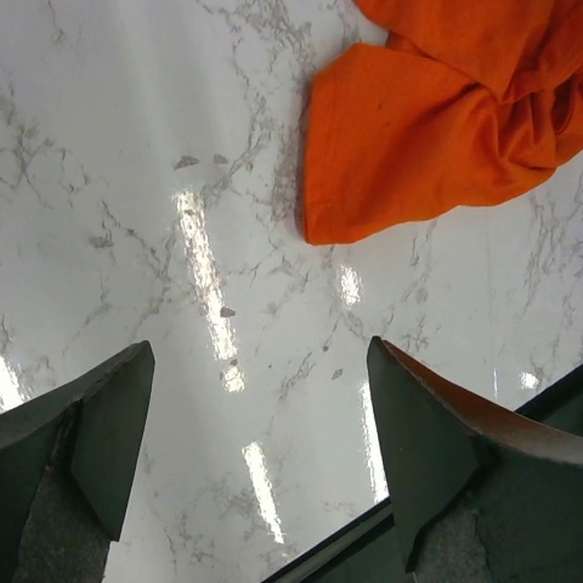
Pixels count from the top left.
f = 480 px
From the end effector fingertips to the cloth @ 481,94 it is eleven inches.
